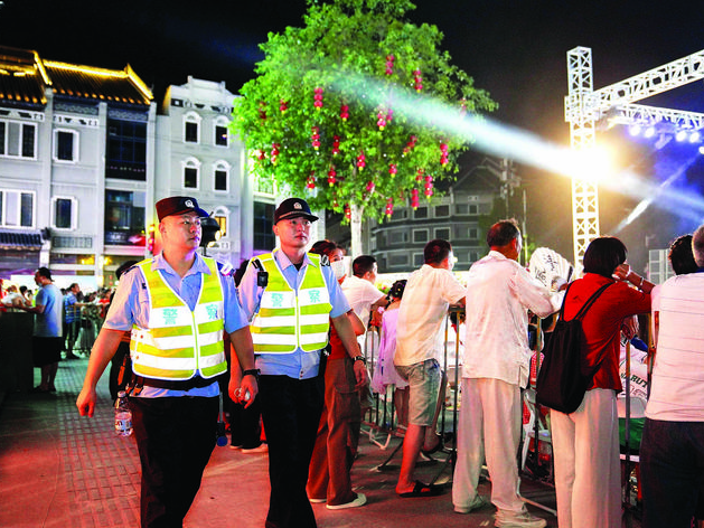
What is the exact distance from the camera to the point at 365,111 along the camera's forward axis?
17764 mm

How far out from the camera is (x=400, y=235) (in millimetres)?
72297

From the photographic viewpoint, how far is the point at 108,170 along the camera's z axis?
31.8m

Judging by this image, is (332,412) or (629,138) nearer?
(332,412)

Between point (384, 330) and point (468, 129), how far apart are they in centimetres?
1360

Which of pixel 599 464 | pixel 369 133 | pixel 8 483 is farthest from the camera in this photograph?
pixel 369 133

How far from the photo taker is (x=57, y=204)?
30557mm

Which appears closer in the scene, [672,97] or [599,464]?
[599,464]

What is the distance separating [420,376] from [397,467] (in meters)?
1.44

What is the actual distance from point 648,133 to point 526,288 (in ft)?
58.9

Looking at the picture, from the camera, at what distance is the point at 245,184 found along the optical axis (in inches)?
1379

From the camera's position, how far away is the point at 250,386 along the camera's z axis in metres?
3.55

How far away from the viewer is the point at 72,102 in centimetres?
3096

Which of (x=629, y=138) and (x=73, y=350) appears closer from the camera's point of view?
(x=73, y=350)

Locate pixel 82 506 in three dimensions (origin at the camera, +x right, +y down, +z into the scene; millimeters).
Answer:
(-2213, 1987, 4963)

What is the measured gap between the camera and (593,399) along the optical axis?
3.71m

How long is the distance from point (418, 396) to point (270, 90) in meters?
14.7

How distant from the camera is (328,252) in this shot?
19.6 feet

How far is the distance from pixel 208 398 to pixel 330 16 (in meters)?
16.2

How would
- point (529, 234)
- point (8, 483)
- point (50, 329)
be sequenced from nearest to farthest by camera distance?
point (8, 483) → point (50, 329) → point (529, 234)

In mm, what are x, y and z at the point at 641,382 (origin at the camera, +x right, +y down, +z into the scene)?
(2346, 955, 4884)

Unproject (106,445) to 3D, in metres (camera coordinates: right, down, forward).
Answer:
(-2.83, 2.10, 6.98)

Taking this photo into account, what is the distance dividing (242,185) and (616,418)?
1283 inches
